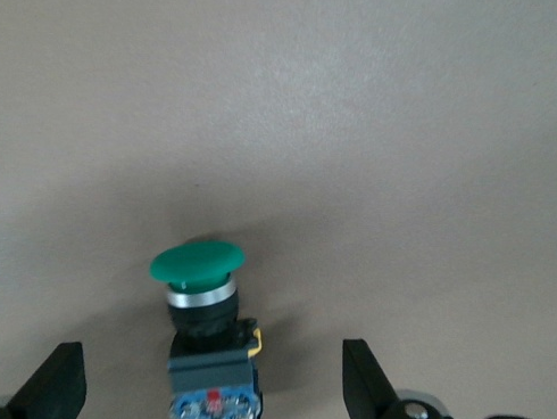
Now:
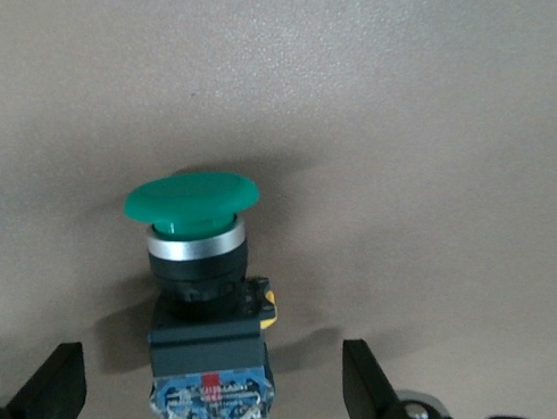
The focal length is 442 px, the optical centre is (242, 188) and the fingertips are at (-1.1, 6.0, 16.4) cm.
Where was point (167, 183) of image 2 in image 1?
[180, 251]
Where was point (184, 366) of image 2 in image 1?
[194, 385]
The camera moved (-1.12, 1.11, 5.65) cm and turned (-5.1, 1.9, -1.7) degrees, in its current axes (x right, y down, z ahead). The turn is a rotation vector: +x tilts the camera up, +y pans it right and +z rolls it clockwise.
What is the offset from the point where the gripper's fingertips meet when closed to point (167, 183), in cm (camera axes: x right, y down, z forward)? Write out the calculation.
Match in image 1: (180, 251)
Lens distortion: small
Corrected for the turn = (180, 251) rotated by (5.1, -1.9, 1.7) degrees = (164, 209)
Parallax in y = 209 - 183 = 26 px
Pixels from centre = 209 - 188 = 21 px
Depth = (focal length × move down - pixels from centre × move ahead) / parallax = (442 × 1.11 - 21 × 5.65) / 26 = (490.62 - 118.65) / 26 = 371.97 / 26 = 14.3 cm
Right of the camera = (x - centre x) × depth / focal length = (167 - 242) × 14.3 / 442 = -2.4 cm
Down from the camera = (y - centre y) × depth / focal length = (183 - 188) × 14.3 / 442 = -0.2 cm
From the fingertips = (right, down, depth) - fingertips = (-2.4, -0.2, 14.3) - (-1.1, 6.0, 16.4) = (-1.3, -6.2, -2.1) cm
Would the fingertips close on that exact spot? no
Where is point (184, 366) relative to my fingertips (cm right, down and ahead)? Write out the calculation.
Match in image 1: (194, 385)
Lens distortion: small
Corrected for the turn = (194, 385) rotated by (5.1, -1.9, 1.7) degrees = (176, 339)
Parallax in y = 339 - 366 = -27 px
Pixels from centre = 339 - 188 = 151 px
Depth = (focal length × move down - pixels from centre × move ahead) / parallax = (442 × 1.11 - 151 × 5.65) / (-27) = (490.62 - 853.15) / (-27) = -362.53 / (-27) = 13.4 cm
Right of the camera = (x - centre x) × depth / focal length = (184 - 242) × 13.4 / 442 = -1.8 cm
Down from the camera = (y - centre y) × depth / focal length = (366 - 188) × 13.4 / 442 = 5.4 cm
From the fingertips = (right, down, depth) - fingertips = (-1.8, 5.4, 13.4) - (-1.1, 6.0, 16.4) = (-0.7, -0.6, -3.0) cm
Would the fingertips close on that exact spot? maybe
